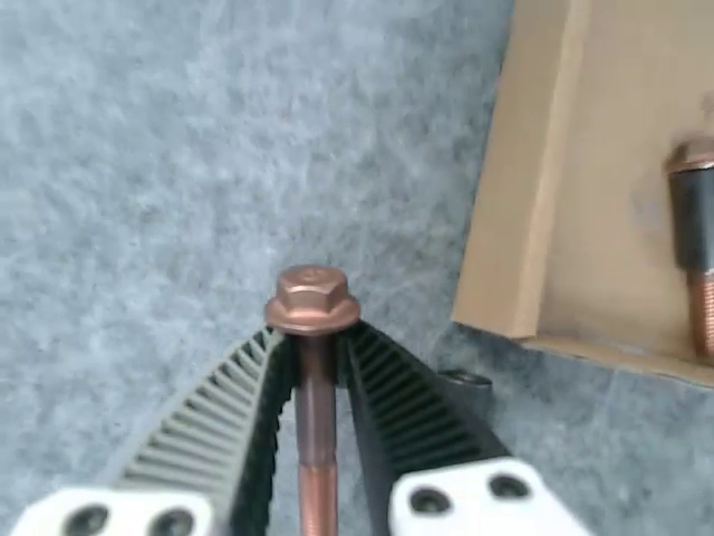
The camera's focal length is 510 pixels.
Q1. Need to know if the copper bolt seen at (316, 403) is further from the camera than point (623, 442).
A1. No

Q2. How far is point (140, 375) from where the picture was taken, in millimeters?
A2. Somewhere near 158 mm.

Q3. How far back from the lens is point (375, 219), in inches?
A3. 6.8 in, roughly.

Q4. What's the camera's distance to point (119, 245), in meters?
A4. Roughly 0.154 m from the viewpoint.

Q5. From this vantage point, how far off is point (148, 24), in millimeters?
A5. It's about 153 mm away.

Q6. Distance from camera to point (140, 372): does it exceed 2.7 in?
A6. Yes

